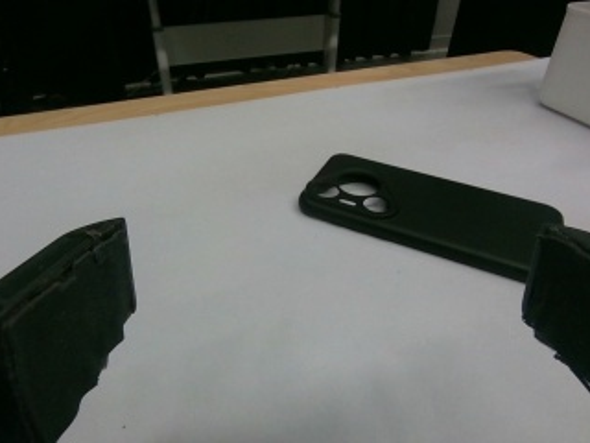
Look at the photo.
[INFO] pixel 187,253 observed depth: 23.7 centimetres
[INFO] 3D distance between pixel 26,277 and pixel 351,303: 16.9 centimetres
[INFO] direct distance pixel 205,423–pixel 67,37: 173.6 centimetres
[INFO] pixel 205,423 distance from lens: 16.1 centimetres
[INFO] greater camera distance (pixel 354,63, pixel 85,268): pixel 354,63
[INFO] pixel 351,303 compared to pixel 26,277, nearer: pixel 26,277
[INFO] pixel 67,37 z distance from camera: 148.4 centimetres
